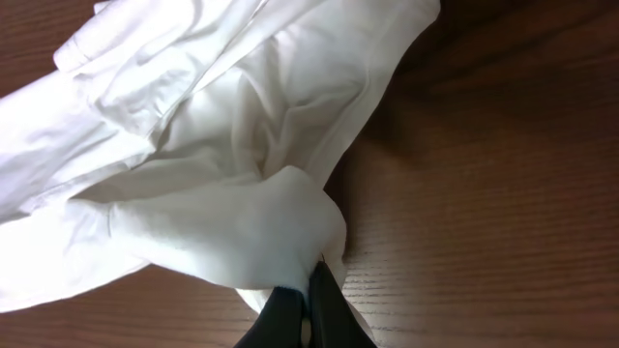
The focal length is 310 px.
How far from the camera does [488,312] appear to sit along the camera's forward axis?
0.666ft

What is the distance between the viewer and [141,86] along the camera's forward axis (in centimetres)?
23.0

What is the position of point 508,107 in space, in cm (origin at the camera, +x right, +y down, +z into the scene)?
(12.5, -4.0, 19.2)

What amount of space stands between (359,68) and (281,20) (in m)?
0.059

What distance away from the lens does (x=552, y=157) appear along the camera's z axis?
18.9 cm

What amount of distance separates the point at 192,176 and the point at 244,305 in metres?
0.107

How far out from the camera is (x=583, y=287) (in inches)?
7.49

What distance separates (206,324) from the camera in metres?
0.250

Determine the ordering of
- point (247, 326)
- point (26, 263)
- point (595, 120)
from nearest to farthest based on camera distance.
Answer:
point (595, 120) < point (247, 326) < point (26, 263)

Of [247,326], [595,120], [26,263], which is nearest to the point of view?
[595,120]

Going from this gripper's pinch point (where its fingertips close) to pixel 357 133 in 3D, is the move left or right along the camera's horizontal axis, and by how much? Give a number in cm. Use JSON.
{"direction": "right", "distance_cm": 3.4}

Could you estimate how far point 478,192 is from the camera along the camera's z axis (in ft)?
0.655

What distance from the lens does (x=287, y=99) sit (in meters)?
0.211

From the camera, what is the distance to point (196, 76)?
0.718ft

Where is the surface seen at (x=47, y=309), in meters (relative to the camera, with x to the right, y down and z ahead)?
(-0.238, 0.126, 0.286)

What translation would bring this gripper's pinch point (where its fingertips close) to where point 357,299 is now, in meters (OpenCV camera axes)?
(0.036, 0.055, 0.127)

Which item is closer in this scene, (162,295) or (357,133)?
(357,133)

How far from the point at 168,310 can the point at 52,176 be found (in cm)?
14.5

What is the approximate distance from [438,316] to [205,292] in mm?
174

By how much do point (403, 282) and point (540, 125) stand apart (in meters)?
0.131

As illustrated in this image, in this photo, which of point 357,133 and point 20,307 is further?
point 20,307

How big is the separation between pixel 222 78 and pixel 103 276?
0.637 ft

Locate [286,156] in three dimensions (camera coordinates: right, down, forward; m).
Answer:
(-0.013, -0.011, 0.211)

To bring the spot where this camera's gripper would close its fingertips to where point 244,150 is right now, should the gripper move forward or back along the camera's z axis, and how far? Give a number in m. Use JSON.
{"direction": "forward", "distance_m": 0.117}

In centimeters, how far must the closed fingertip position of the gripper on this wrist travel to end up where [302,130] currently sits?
13.0

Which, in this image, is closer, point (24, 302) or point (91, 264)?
point (91, 264)

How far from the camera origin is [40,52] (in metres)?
0.267
